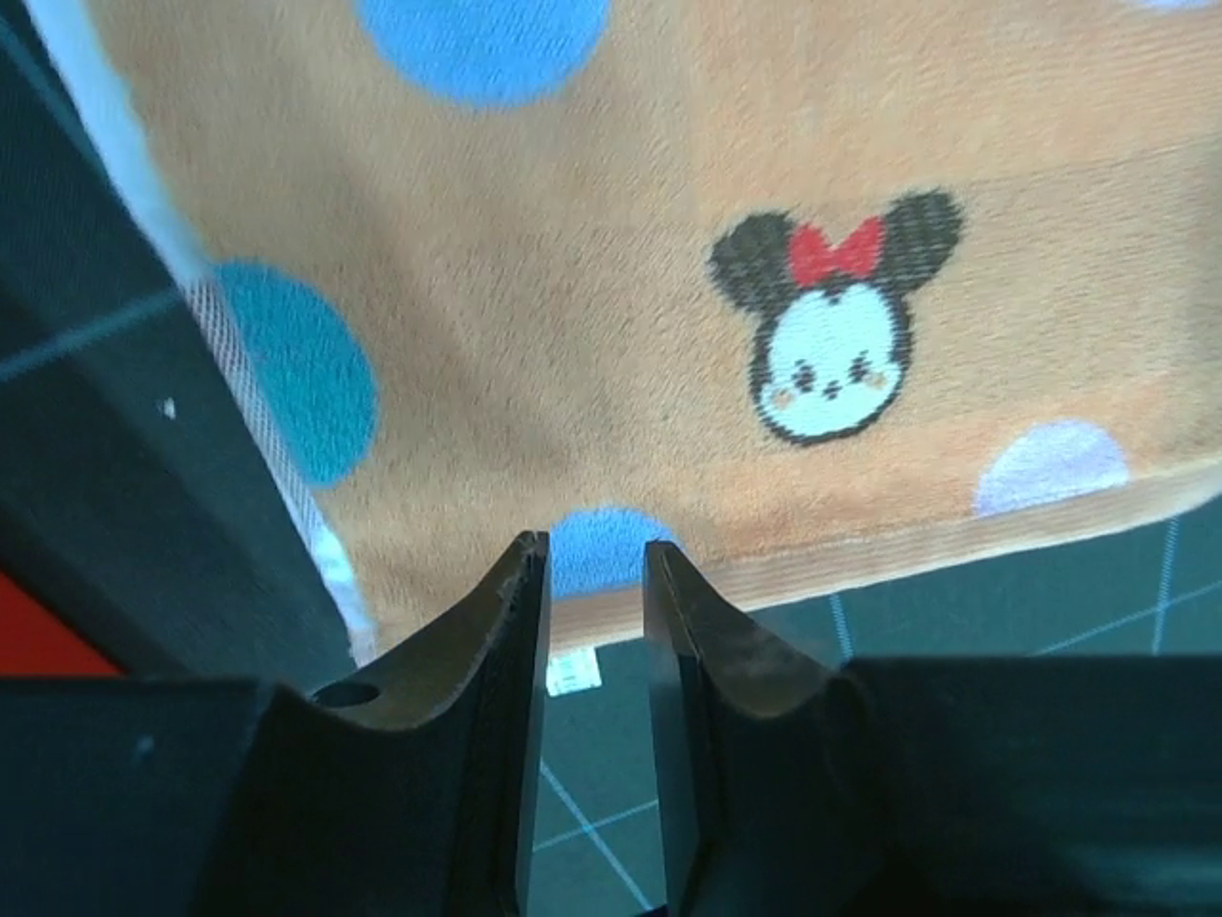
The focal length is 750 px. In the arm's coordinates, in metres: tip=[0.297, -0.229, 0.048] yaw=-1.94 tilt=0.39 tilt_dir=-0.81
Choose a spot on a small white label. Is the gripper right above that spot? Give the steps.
Small white label: at (575, 669)
Going straight down, the gripper lands at: (576, 483)
Gap right in the image ≈ 0.000 m
Gap up in the image ≈ -0.072 m
Image right, in the arm's axes = (cos(yaw), sin(yaw)) = (cos(-1.94), sin(-1.94)) = (-0.361, -0.933)
Image up, in the arm's axes = (-sin(yaw), cos(yaw)) = (0.933, -0.361)
Move = gap right × image right + gap up × image up = 0.000 × (-0.361, -0.933) + (-0.072) × (0.933, -0.361) = (-0.067, 0.026) m
Target = tip + move = (0.297, -0.229) + (-0.067, 0.026) = (0.230, -0.203) m
Distance to move = √((-0.067)² + 0.026²) = 0.072 m
Lined up (within 0.02 m)? 0.072 ≥ 0.02, so no
